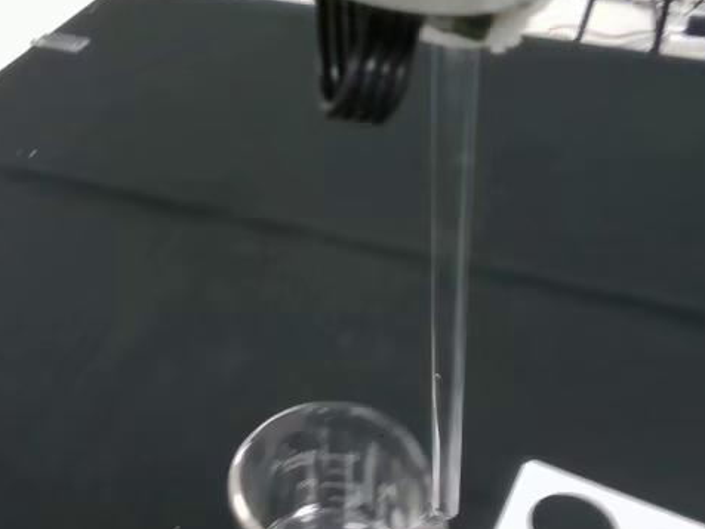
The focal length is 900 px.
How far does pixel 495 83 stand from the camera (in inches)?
29.41

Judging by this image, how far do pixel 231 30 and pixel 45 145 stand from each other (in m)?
0.23

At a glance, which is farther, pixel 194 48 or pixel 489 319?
pixel 194 48

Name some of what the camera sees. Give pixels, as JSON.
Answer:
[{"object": "rod", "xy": [452, 273]}, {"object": "beaker", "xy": [329, 525]}]

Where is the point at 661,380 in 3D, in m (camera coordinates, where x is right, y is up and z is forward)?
(0.165, -0.062, 0.491)

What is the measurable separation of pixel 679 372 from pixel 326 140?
30.4cm

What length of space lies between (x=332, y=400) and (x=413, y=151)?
0.826ft

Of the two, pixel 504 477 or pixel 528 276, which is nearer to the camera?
pixel 504 477

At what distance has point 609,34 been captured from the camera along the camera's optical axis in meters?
2.44

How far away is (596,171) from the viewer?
64.8 centimetres

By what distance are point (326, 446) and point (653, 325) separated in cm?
25.7

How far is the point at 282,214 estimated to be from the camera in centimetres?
59.9

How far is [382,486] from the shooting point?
0.35 meters

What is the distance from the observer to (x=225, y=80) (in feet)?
2.43

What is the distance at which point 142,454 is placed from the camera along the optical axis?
1.445ft

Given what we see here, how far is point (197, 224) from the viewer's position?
0.59 metres

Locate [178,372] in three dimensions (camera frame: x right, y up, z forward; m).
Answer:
(-0.094, -0.059, 0.485)

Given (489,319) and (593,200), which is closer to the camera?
(489,319)
